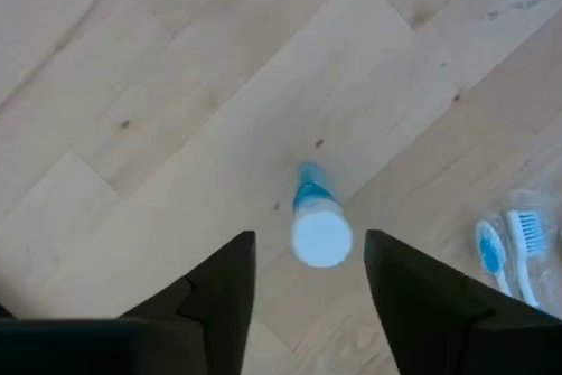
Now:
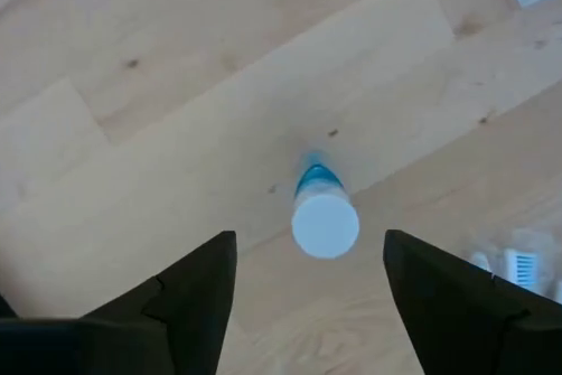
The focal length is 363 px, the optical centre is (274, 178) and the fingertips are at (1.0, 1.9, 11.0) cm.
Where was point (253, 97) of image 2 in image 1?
[240, 128]
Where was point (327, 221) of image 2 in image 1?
[322, 235]
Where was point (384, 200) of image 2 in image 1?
[382, 193]
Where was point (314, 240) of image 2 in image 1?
[314, 254]
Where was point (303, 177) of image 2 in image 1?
[297, 195]
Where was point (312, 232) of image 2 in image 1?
[312, 247]
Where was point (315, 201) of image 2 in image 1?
[308, 219]
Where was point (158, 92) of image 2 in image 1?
[153, 144]
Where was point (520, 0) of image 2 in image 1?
out of view
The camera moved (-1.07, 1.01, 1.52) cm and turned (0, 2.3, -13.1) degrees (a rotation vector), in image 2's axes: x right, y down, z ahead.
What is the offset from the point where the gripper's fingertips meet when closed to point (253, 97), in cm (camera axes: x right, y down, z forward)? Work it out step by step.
Same point in image 1: (240, 128)
Lens distortion: small
Corrected for the turn = (240, 128) rotated by (0, -2.3, 13.1) degrees = (238, 120)
Shift in y = 120 - 97 = 23 px
Pixels from centre = 120 - 178 = -58 px
Depth = (focal length × move down - pixels from centre × move ahead) / shift = (363 × 1.01 - (-58) × 1.52) / 23 = (366.63 - (-88.16)) / 23 = 454.79 / 23 = 19.8 cm
Right of the camera = (x - centre x) × depth / focal length = (253 - 274) × 19.8 / 363 = -1.1 cm
Down from the camera = (y - centre y) × depth / focal length = (97 - 178) × 19.8 / 363 = -4.4 cm
Offset = (right, down, depth) - fingertips = (-1.1, -4.4, 19.8) - (1.0, 1.9, 11.0) = (-2.1, -6.3, 8.8) cm
Would the fingertips close on that exact spot? no
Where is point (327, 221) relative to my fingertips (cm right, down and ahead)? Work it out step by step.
Same point in image 1: (322, 235)
Lens distortion: small
Corrected for the turn = (322, 235) rotated by (0, -2.3, 13.1) degrees = (293, 242)
Shift in x = 293 - 327 = -34 px
Pixels from centre = 293 - 274 = 19 px
Depth = (focal length × move right - pixels from centre × move ahead) / shift = (363 × (-1.07) - 19 × 1.52) / (-34) = (-388.41 - 28.88) / (-34) = -417.29 / (-34) = 12.3 cm
Right of the camera = (x - centre x) × depth / focal length = (327 - 274) × 12.3 / 363 = 1.8 cm
Down from the camera = (y - centre y) × depth / focal length = (221 - 178) × 12.3 / 363 = 1.5 cm
Offset = (right, down, depth) - fingertips = (1.8, 1.5, 12.3) - (1.0, 1.9, 11.0) = (0.8, -0.4, 1.3) cm
Would the fingertips close on that exact spot? maybe
